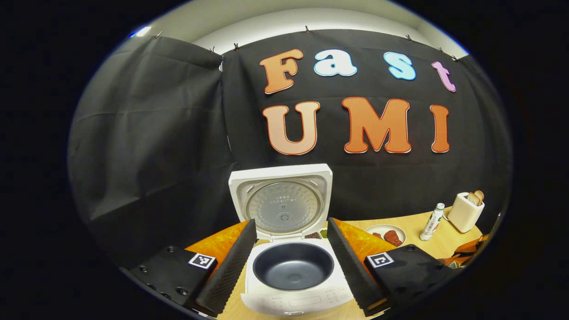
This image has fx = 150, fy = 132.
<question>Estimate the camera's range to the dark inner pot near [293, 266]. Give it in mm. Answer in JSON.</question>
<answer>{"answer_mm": 351}</answer>
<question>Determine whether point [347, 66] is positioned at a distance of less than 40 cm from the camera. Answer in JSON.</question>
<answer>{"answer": false}</answer>
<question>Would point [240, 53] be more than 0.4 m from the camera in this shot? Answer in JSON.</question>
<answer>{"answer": true}</answer>
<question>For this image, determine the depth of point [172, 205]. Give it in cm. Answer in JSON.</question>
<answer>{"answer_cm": 52.2}</answer>
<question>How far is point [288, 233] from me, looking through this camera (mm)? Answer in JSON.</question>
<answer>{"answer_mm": 398}</answer>
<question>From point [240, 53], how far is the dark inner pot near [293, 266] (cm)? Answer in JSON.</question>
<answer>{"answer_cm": 143.9}</answer>
